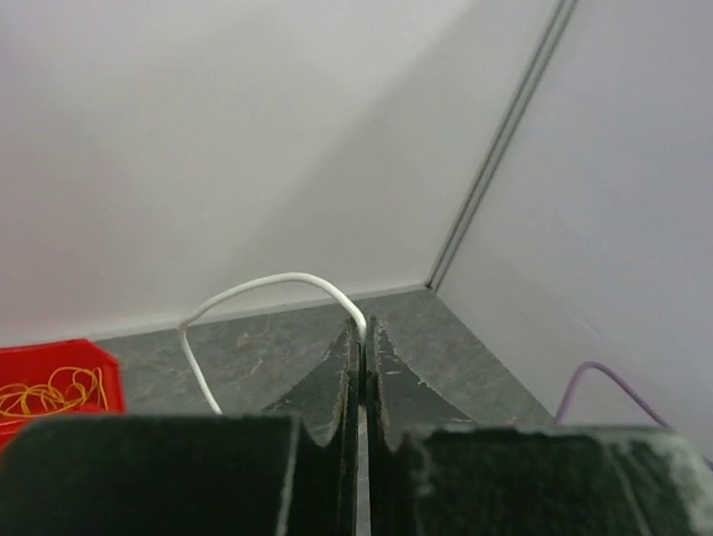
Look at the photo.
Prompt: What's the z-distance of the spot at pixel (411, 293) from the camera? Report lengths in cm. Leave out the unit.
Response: 111.2

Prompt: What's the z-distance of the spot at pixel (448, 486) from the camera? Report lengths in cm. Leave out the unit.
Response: 3.1

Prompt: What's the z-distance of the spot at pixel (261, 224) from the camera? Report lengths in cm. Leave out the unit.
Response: 82.4

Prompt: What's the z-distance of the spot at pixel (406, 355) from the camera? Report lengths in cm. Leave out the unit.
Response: 92.8

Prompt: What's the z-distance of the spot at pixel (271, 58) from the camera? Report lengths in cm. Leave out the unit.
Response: 66.0

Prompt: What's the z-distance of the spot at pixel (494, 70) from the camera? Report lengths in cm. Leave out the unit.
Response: 89.0

